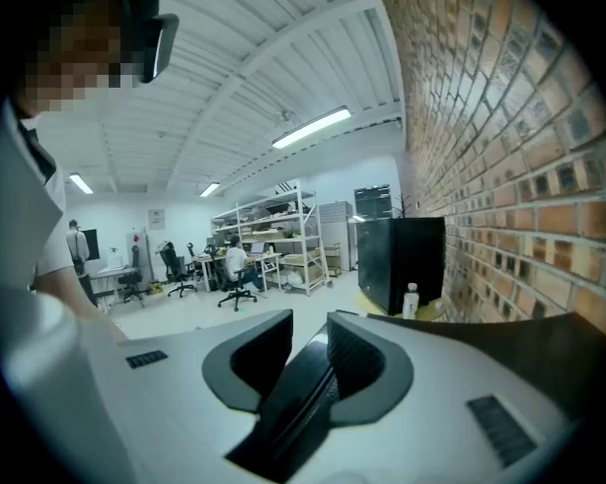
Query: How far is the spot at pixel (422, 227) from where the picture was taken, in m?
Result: 0.61 m.
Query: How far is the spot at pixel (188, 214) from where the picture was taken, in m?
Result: 3.78 m.
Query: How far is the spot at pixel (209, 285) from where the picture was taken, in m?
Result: 2.97 m.
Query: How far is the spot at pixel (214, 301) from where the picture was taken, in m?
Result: 2.52 m.
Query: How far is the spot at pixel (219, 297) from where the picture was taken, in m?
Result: 2.70 m.
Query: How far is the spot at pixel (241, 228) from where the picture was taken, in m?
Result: 3.60 m.
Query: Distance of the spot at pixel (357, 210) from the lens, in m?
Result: 3.78 m.
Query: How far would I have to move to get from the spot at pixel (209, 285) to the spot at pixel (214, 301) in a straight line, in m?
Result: 0.61 m.
